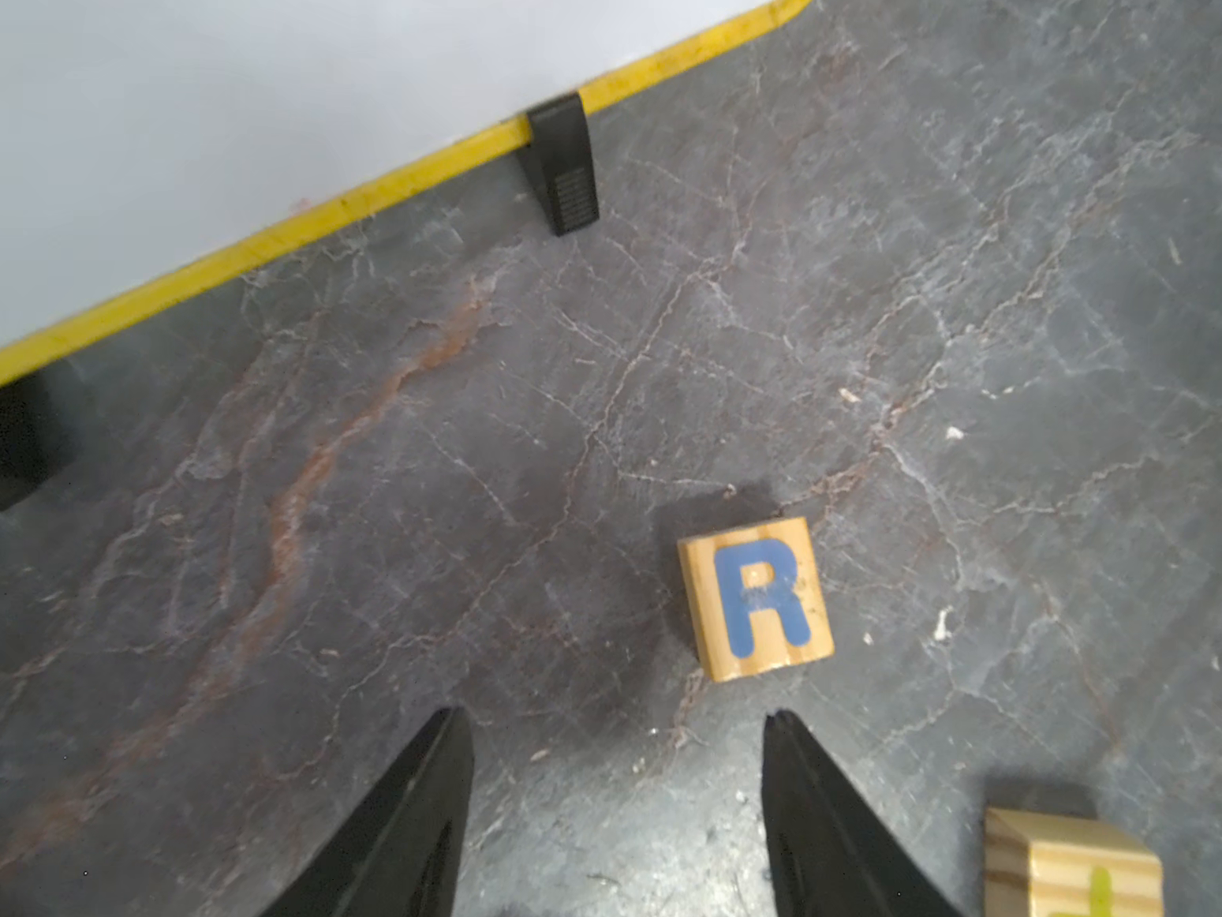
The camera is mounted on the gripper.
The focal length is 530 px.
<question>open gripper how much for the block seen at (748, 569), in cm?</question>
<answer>3.0</answer>
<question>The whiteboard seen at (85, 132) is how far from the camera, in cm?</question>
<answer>9.3</answer>
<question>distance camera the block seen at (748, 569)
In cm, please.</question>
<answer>12.2</answer>
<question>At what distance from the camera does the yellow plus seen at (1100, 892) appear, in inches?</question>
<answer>4.6</answer>
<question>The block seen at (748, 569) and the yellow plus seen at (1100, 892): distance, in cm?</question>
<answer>10.0</answer>
